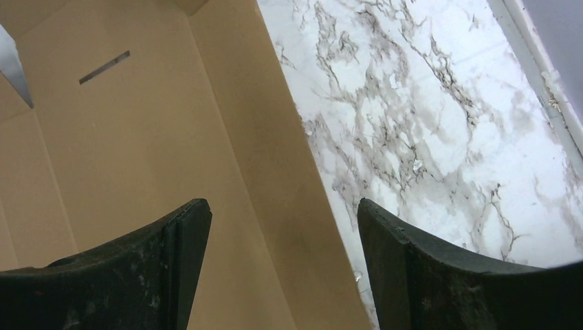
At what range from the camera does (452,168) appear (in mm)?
293

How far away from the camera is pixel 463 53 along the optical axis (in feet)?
0.993

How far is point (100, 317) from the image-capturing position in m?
0.066

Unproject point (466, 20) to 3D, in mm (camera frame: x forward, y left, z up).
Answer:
(306, -180, 152)

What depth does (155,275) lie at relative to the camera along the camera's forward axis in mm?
91

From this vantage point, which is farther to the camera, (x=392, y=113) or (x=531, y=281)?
(x=392, y=113)

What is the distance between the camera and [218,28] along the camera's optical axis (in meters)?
0.207

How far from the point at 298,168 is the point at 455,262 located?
13.0 cm

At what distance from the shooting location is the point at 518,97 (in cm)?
30.1

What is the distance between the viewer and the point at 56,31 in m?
0.282

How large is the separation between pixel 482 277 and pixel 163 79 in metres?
0.246

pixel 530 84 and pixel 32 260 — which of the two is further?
pixel 530 84

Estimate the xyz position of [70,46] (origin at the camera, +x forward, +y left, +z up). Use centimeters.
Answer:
(27.7, 20.9, 11.3)

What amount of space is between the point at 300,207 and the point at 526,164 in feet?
0.826

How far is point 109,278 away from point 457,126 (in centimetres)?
31.4

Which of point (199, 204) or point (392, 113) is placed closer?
point (199, 204)

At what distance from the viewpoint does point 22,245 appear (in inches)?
10.80

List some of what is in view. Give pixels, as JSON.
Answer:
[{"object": "cardboard", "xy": [137, 137]}]
